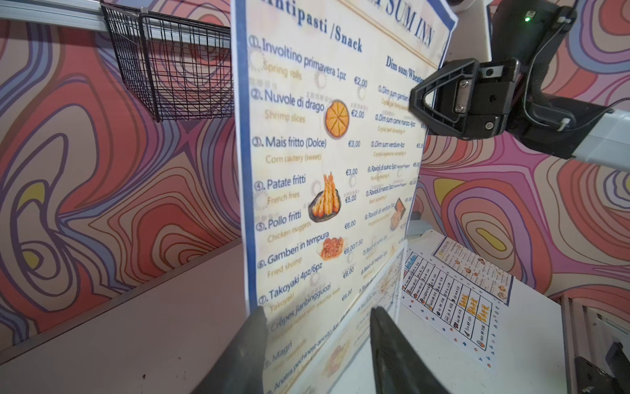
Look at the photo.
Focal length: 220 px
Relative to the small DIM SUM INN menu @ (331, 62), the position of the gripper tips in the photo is lower.
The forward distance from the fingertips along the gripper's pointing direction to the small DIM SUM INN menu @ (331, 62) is 6.7 centimetres.
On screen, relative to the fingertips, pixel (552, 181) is higher.
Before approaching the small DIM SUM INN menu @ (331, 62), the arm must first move 0.8 centimetres to the right and 9.3 centimetres up.
